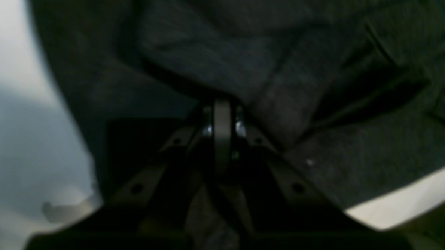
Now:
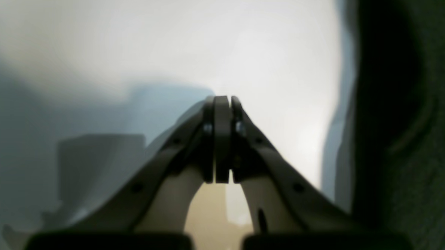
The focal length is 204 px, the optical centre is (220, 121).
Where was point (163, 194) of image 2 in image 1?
on the gripper
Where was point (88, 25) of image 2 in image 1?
out of view
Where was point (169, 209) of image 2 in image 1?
on the gripper
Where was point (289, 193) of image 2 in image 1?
on the gripper
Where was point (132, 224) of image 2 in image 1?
on the gripper
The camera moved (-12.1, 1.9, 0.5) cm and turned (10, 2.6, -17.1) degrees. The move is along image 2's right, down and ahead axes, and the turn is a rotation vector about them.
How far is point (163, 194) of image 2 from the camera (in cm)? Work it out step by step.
Same point in image 1: it moves with the camera, so can't triangulate
Depth ≈ 6.7 cm
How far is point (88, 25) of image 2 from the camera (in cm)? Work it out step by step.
Same point in image 1: out of view, so can't triangulate
Depth ≈ 11.3 cm
